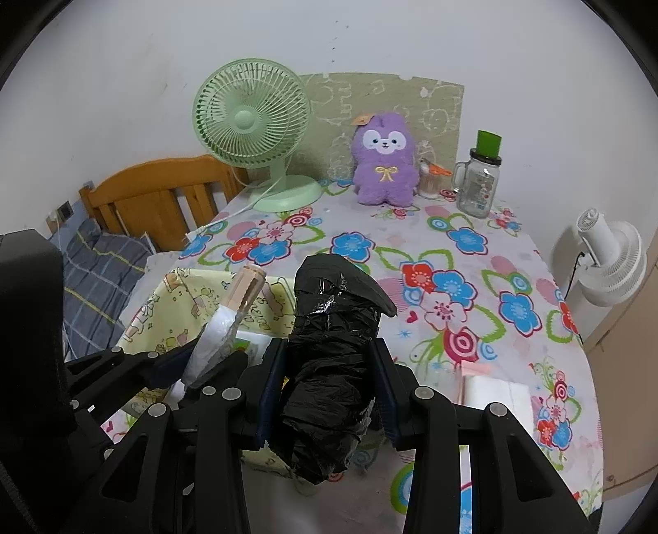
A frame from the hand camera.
### does the camera sit more than 700 mm from the spot at (323,83)
(Y/N)
N

### does the camera sit more than 30 mm from the spot at (475,456)
(Y/N)
Y

### does the camera sit more than 1000 mm from the spot at (333,81)
(Y/N)
N

